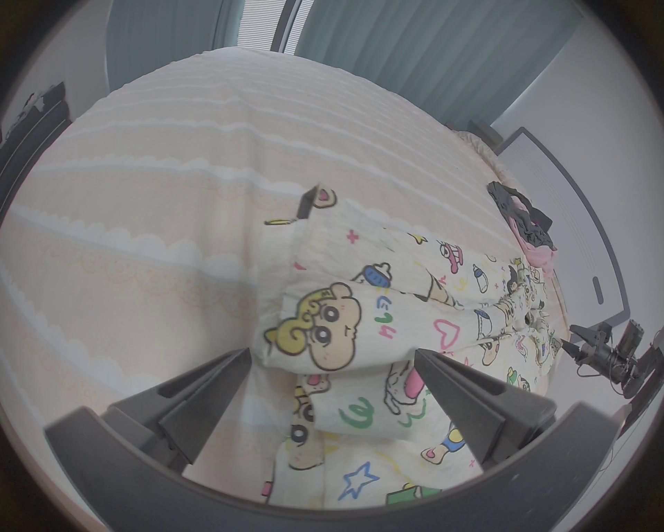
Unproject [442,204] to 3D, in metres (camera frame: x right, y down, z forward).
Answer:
(0.164, -0.092, 0.233)

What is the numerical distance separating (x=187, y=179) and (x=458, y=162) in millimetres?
672

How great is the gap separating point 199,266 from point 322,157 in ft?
0.513

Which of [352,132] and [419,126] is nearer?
[352,132]

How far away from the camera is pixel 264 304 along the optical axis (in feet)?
0.302

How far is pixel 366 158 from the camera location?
0.205 m

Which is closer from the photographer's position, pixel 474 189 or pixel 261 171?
pixel 261 171

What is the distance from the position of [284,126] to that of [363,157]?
0.347 ft

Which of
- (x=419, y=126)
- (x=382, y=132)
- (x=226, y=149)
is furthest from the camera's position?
(x=419, y=126)

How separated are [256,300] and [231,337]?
2.4 cm

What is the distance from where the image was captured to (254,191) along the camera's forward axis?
0.122 meters

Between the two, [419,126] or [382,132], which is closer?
[382,132]

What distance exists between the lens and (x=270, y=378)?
7.8 cm

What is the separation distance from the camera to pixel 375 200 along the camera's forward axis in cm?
17.0

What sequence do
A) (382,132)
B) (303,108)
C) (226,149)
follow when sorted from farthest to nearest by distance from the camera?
(382,132) > (303,108) > (226,149)

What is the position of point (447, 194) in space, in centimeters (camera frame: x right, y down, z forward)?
(20.0, -12.5, 26.4)

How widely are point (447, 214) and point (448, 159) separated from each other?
0.319m

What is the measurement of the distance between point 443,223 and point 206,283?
0.254 metres

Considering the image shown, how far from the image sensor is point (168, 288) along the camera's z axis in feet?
0.249

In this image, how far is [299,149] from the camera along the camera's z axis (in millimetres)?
165

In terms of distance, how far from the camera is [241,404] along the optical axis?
0.068 m

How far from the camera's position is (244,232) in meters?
0.106

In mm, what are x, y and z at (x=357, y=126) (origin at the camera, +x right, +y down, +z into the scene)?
(42, -234, 252)
